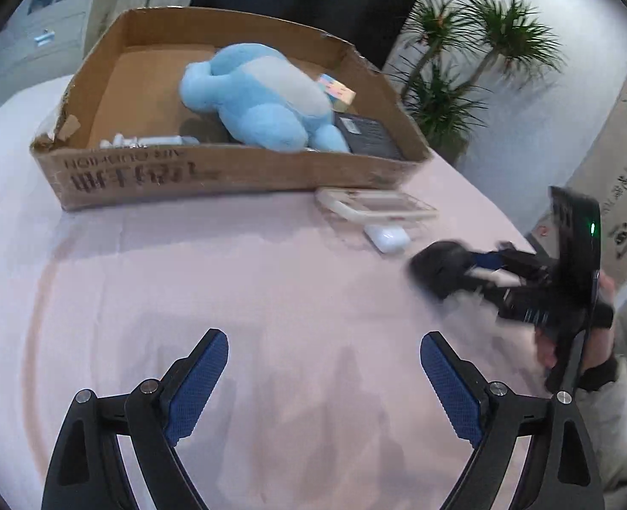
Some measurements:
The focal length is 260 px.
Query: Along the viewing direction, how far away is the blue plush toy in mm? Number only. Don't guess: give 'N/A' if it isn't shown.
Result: 191
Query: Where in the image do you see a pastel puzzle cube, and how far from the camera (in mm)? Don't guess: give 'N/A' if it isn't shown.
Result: (337, 93), 312 mm
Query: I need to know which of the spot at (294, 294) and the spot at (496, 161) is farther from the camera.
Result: spot at (496, 161)
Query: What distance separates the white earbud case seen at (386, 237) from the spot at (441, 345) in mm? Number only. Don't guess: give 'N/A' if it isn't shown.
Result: 166
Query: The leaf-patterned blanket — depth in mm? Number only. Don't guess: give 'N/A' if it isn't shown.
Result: N/A
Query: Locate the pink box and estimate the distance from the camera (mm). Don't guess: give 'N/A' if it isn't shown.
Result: N/A
